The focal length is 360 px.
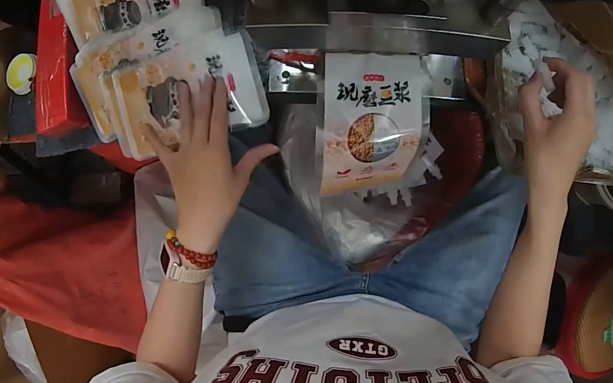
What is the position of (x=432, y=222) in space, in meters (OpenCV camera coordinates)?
(0.209, 0.053, 0.570)

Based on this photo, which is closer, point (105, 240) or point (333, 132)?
point (333, 132)

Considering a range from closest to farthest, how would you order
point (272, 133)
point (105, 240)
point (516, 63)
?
1. point (516, 63)
2. point (272, 133)
3. point (105, 240)

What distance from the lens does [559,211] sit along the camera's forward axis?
0.264 m

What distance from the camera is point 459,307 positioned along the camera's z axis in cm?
47.8

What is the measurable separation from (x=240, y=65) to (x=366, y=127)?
0.510 ft

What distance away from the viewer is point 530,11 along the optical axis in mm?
302

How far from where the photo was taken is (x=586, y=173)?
0.297 m

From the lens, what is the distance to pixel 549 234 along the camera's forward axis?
27.4 cm

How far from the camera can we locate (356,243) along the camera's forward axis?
55.1 centimetres

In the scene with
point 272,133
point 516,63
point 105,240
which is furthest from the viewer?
point 105,240

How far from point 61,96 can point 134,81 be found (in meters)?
0.097

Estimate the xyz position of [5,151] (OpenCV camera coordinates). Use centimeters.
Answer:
(-91.1, -11.1, 79.9)

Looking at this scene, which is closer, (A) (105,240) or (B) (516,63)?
(B) (516,63)

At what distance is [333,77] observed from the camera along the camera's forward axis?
0.331 meters

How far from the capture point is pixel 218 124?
1.167ft

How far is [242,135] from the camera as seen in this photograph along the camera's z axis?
1.975 ft

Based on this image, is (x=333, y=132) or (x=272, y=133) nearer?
(x=333, y=132)

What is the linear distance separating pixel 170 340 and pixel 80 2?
15.96 inches

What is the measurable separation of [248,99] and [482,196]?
1.279 feet

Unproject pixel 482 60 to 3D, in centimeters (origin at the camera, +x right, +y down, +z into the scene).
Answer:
(20.3, -14.8, 35.7)

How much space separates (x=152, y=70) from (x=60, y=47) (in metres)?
0.140

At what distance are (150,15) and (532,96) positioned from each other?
16.33 inches
